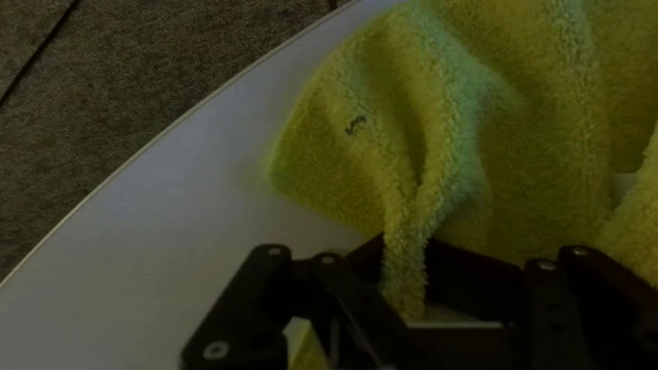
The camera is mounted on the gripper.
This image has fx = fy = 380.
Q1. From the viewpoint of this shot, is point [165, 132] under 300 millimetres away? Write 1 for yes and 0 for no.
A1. 1

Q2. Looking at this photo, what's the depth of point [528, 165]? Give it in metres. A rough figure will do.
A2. 0.16 metres

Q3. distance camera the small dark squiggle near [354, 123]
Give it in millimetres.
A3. 153 millimetres

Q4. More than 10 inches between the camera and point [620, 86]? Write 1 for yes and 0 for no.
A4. 0

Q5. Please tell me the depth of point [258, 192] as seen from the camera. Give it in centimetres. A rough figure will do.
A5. 17 centimetres

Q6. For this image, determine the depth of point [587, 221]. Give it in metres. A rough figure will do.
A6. 0.15 metres

